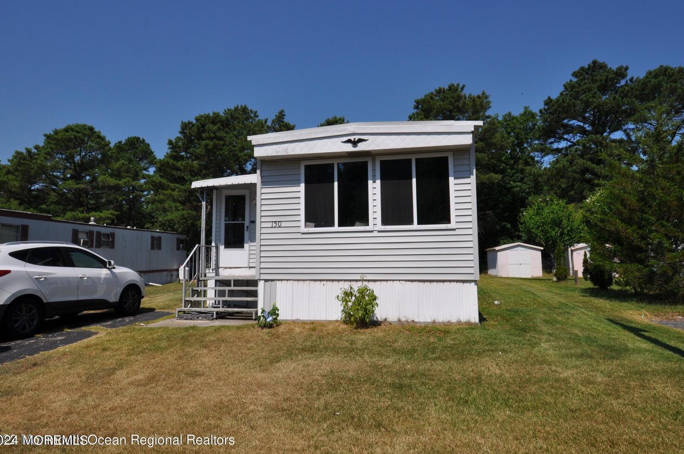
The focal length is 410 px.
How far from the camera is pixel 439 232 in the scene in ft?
23.2

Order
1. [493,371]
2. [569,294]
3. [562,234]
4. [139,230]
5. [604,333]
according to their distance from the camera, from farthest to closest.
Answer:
[562,234] → [139,230] → [569,294] → [604,333] → [493,371]

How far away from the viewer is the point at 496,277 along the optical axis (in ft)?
68.1

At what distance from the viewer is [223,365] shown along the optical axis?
5181 millimetres

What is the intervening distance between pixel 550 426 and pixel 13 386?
18.0 ft

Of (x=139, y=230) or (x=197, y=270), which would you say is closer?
(x=197, y=270)

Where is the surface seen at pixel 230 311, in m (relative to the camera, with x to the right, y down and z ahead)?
(-2.20, 1.66, 8.03)

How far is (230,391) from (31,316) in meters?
4.81

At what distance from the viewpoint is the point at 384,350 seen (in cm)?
567

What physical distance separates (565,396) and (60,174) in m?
34.2

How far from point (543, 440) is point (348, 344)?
3293 millimetres

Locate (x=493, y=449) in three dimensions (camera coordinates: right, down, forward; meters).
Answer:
(1.08, 1.57, 2.94)

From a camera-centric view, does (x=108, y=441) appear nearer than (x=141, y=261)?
Yes

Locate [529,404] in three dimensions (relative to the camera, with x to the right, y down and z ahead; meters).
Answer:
(1.69, 1.60, 3.73)

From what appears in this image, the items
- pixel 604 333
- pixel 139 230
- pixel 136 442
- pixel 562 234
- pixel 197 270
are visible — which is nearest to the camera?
pixel 136 442

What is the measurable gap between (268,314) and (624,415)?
207 inches

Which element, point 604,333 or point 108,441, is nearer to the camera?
point 108,441

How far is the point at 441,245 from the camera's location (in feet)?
23.2

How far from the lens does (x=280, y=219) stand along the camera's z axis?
7783mm

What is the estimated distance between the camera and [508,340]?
5.97m

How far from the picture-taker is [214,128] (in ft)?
91.8

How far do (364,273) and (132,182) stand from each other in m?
28.5

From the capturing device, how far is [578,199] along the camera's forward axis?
31001 millimetres
